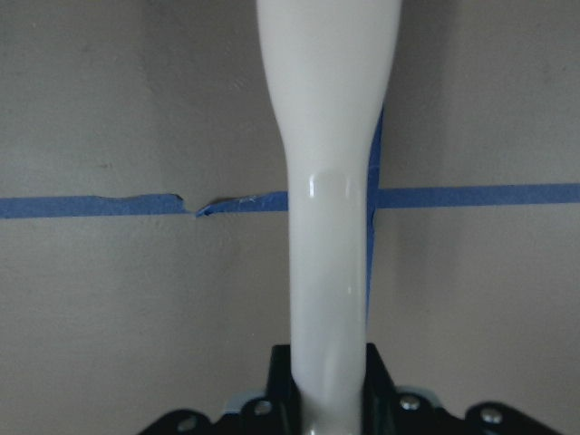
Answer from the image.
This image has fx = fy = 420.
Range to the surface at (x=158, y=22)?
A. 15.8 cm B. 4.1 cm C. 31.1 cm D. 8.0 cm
A
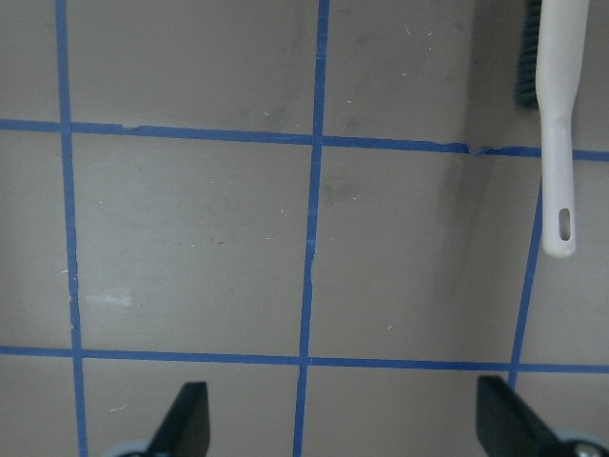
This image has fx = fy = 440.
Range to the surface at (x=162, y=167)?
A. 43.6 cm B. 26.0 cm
A
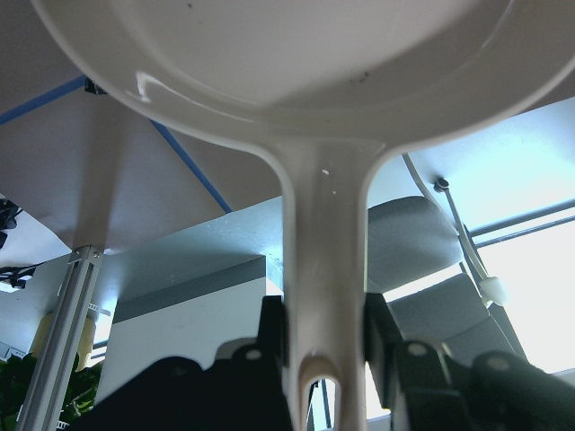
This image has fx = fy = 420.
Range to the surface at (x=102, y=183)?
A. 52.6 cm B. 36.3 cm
A
